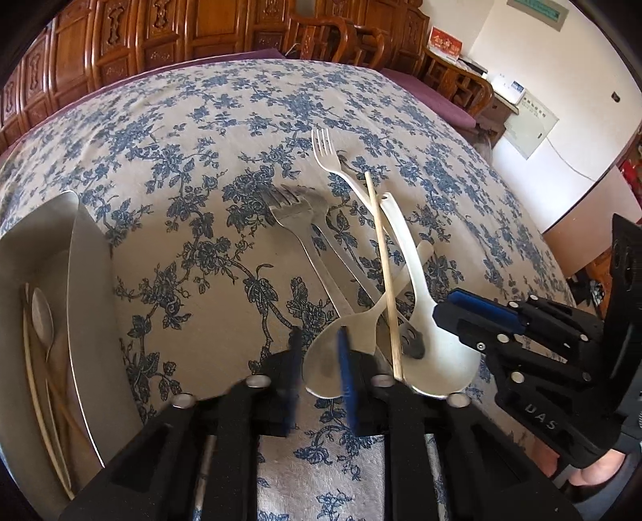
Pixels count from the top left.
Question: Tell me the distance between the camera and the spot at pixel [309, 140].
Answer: Along the camera's viewing axis, the spot at pixel [309, 140] is 239 millimetres out.

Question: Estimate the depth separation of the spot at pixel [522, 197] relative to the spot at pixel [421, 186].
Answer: In this image, the spot at pixel [522, 197] is behind the spot at pixel [421, 186] by roughly 975 millimetres.

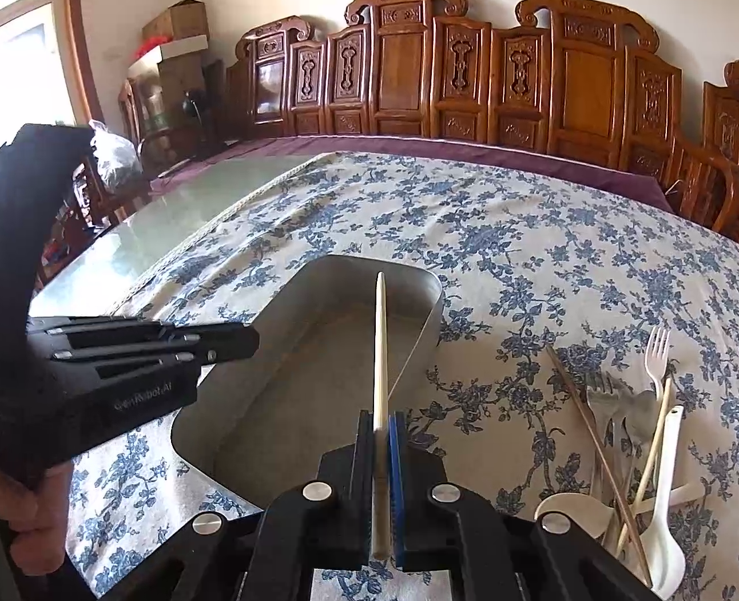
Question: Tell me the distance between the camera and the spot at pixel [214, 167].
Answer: Along the camera's viewing axis, the spot at pixel [214, 167] is 870 millimetres out.

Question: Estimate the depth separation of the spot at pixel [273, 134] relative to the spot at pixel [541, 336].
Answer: In this image, the spot at pixel [273, 134] is behind the spot at pixel [541, 336] by roughly 1328 millimetres.

